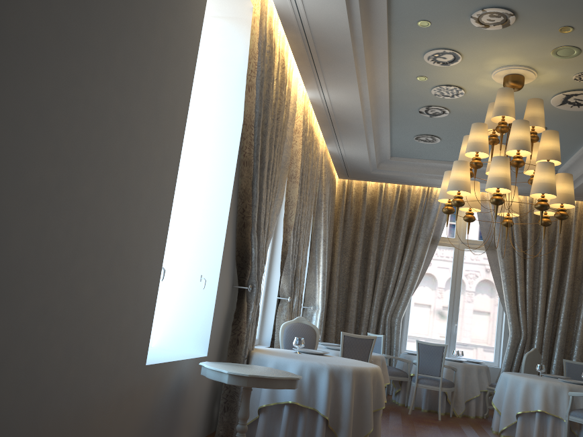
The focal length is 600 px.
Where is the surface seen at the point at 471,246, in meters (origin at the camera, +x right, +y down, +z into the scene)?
(3.57, 0.55, 11.79)

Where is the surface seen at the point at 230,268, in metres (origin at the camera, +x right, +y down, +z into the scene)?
(-0.60, 0.49, 5.83)

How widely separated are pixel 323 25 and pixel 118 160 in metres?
3.18

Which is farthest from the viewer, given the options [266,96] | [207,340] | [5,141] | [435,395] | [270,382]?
[435,395]

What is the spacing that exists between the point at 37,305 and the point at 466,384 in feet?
26.7

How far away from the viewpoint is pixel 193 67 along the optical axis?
172 inches

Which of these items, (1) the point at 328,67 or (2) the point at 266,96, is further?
(1) the point at 328,67

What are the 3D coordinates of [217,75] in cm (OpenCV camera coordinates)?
(-72, -140, 588)

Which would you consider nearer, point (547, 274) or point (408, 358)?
point (408, 358)

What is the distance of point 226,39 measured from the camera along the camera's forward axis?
5.93m

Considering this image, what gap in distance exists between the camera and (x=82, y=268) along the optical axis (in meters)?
3.14

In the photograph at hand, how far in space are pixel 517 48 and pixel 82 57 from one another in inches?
193

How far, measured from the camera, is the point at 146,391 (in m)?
4.13

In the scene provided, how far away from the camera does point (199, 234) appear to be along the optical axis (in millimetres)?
5615

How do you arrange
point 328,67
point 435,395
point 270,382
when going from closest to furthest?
1. point 270,382
2. point 328,67
3. point 435,395

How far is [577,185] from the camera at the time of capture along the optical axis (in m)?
10.2

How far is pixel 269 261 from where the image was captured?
830cm

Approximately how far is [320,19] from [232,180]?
5.81 ft

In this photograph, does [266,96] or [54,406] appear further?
[266,96]

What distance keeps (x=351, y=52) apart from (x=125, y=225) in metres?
3.70

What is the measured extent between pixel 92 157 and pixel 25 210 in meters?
0.59

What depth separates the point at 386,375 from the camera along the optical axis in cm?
848

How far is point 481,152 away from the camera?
6661mm
